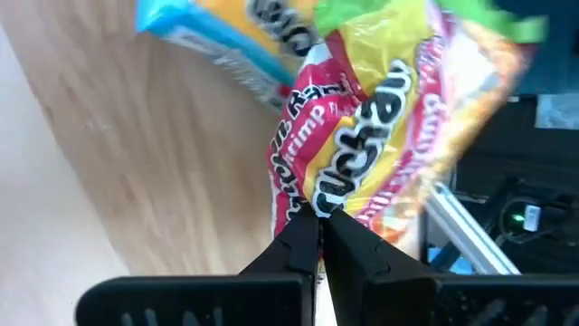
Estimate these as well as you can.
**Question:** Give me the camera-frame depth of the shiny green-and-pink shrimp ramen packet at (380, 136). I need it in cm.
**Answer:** Somewhere near 8.8 centimeters.

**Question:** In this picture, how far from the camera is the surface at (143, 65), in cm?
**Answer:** Close to 10.1 centimeters.

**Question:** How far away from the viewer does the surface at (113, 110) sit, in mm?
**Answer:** Somewhere near 97 millimeters.

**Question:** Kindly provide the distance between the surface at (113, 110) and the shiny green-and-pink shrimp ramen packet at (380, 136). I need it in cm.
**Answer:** approx 8.7 centimeters

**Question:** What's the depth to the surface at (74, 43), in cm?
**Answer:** 8.7 centimeters or so.

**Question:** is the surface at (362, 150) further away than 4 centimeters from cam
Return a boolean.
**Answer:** true

